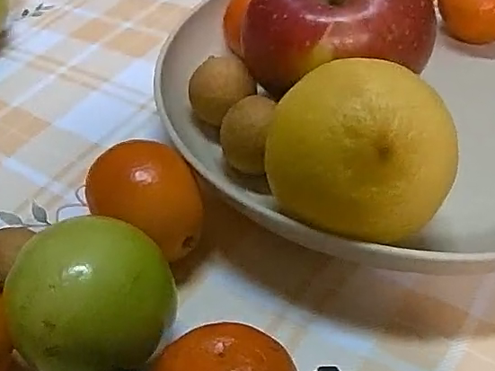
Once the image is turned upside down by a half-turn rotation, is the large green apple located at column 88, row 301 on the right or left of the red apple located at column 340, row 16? Right
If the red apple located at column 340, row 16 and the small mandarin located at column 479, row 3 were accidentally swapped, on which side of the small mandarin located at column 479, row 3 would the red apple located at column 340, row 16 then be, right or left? Right
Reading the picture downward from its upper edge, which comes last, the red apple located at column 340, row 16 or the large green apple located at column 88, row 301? The large green apple
